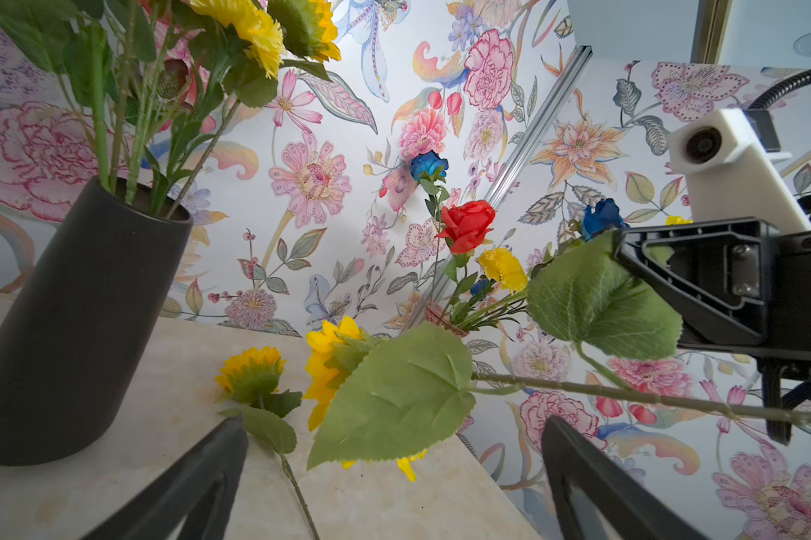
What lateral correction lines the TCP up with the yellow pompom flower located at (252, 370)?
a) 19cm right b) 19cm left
b
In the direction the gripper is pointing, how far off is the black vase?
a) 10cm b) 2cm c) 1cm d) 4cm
a
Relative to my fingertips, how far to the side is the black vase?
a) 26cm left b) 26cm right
a
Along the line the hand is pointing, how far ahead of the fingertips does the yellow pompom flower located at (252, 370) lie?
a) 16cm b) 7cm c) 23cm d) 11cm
c
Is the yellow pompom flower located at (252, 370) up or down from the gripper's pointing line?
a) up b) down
b
